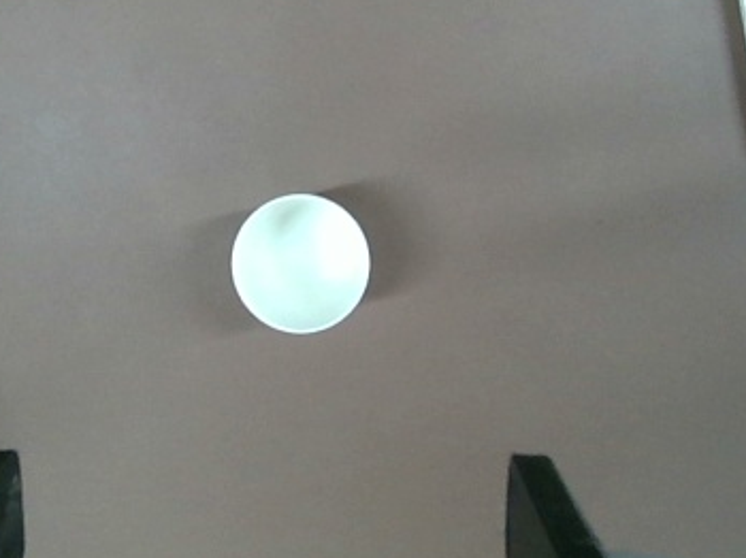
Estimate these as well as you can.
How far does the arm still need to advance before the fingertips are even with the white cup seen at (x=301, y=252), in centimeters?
35.5 centimeters

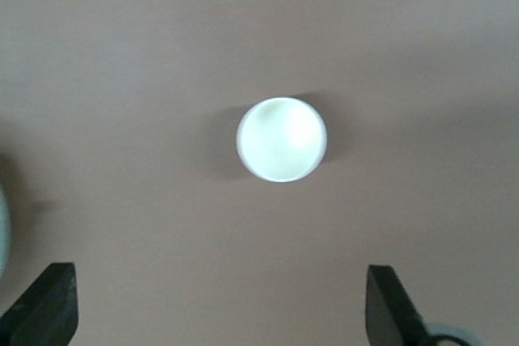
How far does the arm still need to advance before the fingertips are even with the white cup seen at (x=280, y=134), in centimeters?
34.4 centimeters

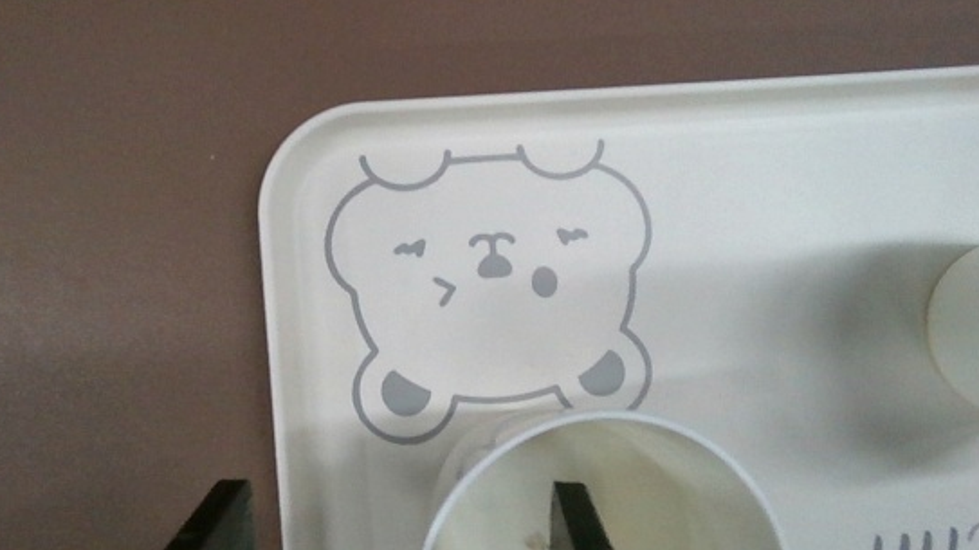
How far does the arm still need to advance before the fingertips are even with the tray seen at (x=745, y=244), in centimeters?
6.7 centimeters

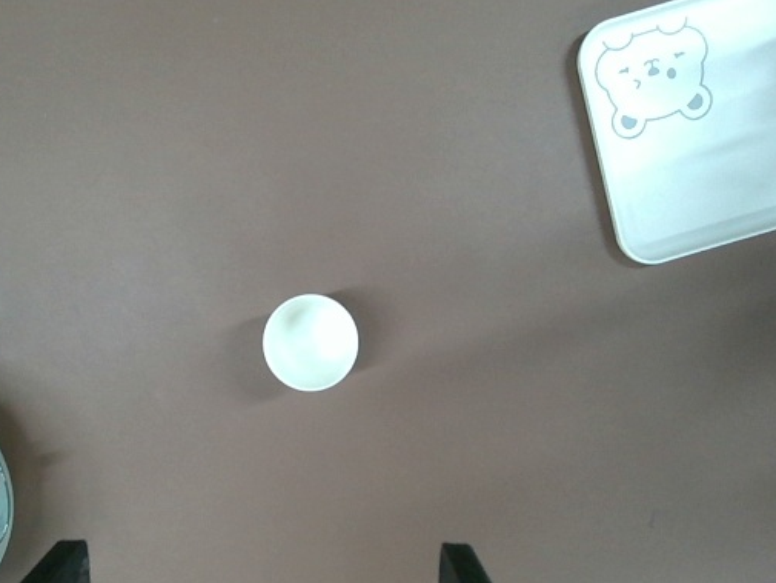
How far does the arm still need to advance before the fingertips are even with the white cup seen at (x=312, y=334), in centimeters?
37.8 centimeters

